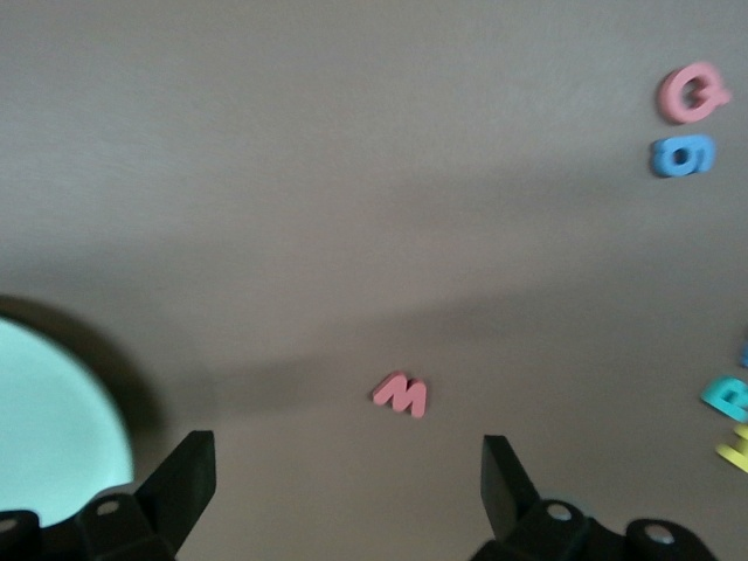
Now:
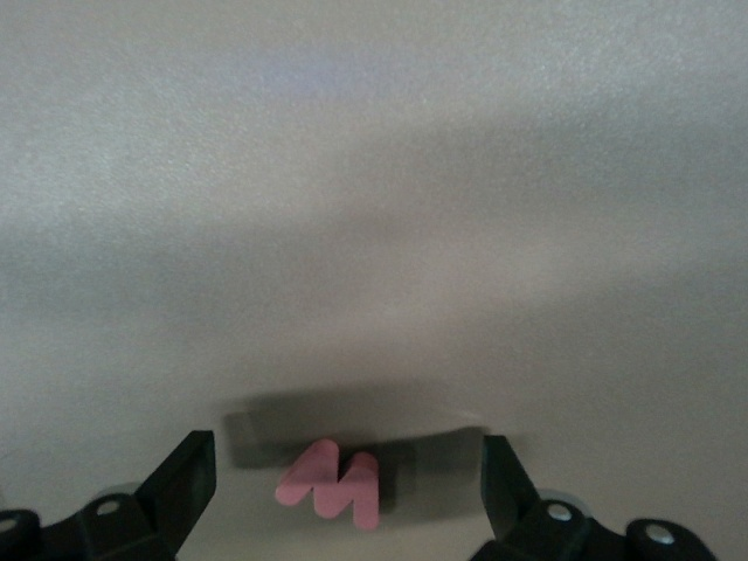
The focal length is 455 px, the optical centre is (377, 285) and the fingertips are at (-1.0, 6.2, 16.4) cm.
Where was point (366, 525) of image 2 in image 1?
[417, 415]
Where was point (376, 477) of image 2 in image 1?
[426, 388]
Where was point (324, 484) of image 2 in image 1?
[399, 393]
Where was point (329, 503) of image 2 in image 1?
[400, 403]
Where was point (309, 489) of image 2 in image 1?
[391, 395]
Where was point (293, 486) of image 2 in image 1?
[384, 394]
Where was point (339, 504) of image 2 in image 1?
[405, 404]
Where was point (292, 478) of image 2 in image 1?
[383, 389]
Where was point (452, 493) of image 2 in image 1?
[460, 401]
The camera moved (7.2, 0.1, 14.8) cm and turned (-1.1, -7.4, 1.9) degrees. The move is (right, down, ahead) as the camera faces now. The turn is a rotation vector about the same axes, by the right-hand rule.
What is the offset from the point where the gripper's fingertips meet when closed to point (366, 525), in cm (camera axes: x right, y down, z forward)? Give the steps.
Match in image 1: (417, 415)
Lens distortion: small
With the camera's turn undone = (417, 415) rotated by (1.1, 7.4, -1.9) degrees = (481, 406)
Shift in y = 406 - 525 = -119 px
Pixels from centre = 406 - 285 = 121 px
Depth = (focal length * move down - pixels from centre * move ahead) / shift = (455 * 0.1 - 121 * 14.8) / (-119) = (45.5 - 1790.8) / (-119) = -1745.3 / (-119) = 14.7 cm
Right of the camera = (x - centre x) * depth / focal length = (366 - 377) * 14.7 / 455 = -0.4 cm
Down from the camera = (y - centre y) * depth / focal length = (525 - 285) * 14.7 / 455 = 7.8 cm
From the fingertips = (right, down, depth) - fingertips = (-0.4, 7.8, 14.7) - (-1.0, 6.2, 16.4) = (0.6, 1.6, -1.7) cm
Would the fingertips close on that exact spot? maybe
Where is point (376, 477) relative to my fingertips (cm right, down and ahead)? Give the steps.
Match in image 1: (426, 388)
Lens distortion: small
With the camera's turn undone = (426, 388) rotated by (1.1, 7.4, -1.9) degrees = (490, 378)
Shift in x = 490 - 376 = 114 px
Pixels from centre = 490 - 377 = 113 px
Depth = (focal length * move right - pixels from centre * move ahead) / shift = (455 * 7.2 - 113 * 14.8) / 114 = (3276 - 1672.4) / 114 = 1603.6 / 114 = 14.1 cm
Right of the camera = (x - centre x) * depth / focal length = (376 - 377) * 14.1 / 455 = 0.0 cm
Down from the camera = (y - centre y) * depth / focal length = (477 - 285) * 14.1 / 455 = 5.9 cm
From the fingertips = (right, down, depth) - fingertips = (0.0, 5.9, 14.1) - (-1.0, 6.2, 16.4) = (1.0, -0.3, -2.3) cm
Would the fingertips close on that exact spot? yes
